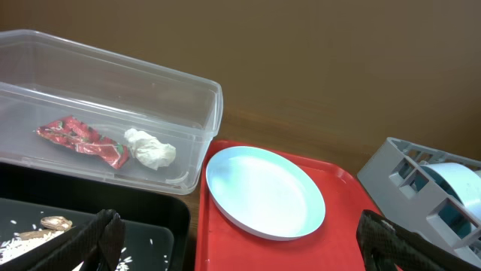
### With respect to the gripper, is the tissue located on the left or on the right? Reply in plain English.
That's left.

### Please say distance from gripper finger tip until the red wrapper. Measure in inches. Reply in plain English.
Looks like 10.9in.

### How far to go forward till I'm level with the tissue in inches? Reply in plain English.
7.5in along the approach axis.

